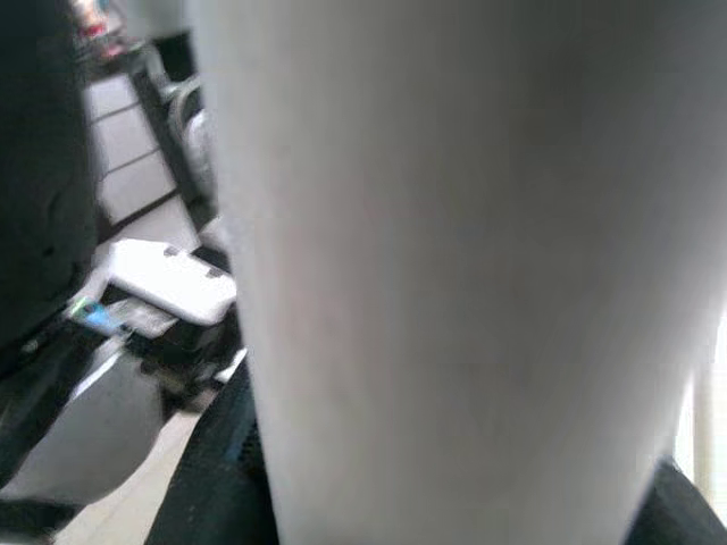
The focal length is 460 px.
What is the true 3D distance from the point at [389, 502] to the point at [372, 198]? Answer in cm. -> 4.1
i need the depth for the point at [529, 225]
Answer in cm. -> 4.6
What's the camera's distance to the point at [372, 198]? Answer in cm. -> 4.7
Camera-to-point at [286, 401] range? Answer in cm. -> 6.1
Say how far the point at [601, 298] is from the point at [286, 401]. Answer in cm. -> 4.0
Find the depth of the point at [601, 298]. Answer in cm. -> 4.9
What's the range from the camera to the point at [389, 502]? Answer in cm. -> 6.2
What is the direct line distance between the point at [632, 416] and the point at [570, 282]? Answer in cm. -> 2.4
